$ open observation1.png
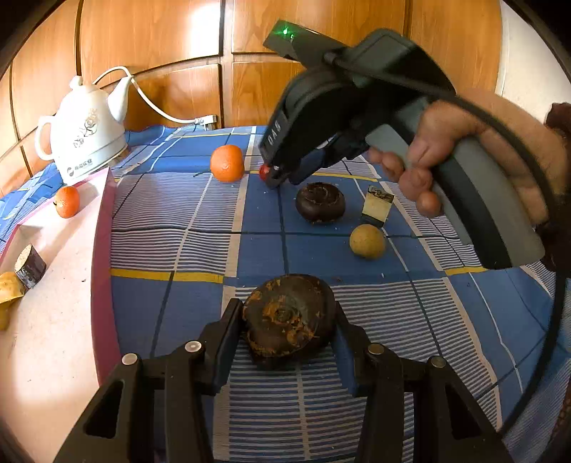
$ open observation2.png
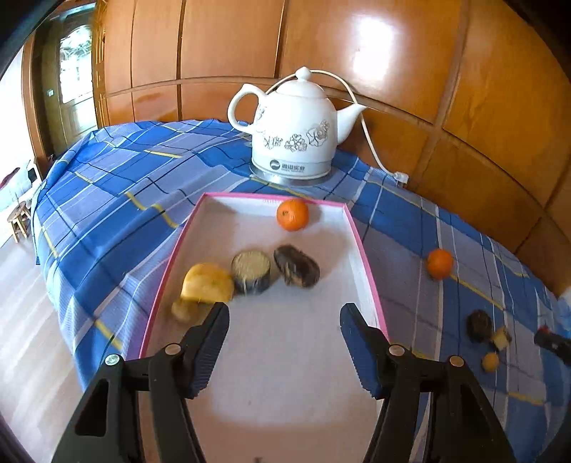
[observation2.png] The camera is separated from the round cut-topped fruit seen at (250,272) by 7.3 in.
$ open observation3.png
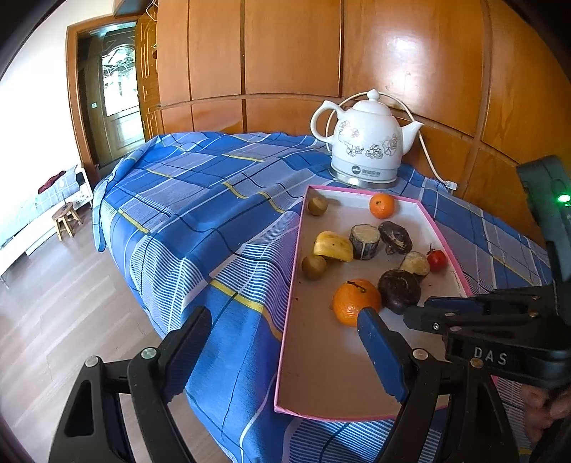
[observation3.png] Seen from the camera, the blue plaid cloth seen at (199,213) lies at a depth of 12.0 in.
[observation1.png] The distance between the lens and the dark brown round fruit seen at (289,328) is 3.7 in.
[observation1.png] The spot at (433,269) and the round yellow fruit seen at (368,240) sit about 2.8 in from each other.
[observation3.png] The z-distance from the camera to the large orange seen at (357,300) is 6.3 in.
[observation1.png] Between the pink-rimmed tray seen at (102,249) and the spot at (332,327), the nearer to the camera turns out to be the spot at (332,327).
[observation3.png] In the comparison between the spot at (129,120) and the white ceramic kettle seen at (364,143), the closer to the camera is the white ceramic kettle seen at (364,143).
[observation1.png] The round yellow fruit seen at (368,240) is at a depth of 5.9 in.
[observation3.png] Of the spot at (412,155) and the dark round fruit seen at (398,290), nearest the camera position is the dark round fruit seen at (398,290).
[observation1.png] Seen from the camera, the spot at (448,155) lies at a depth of 2.9 in.
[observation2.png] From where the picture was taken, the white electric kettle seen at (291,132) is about 11.4 in away.
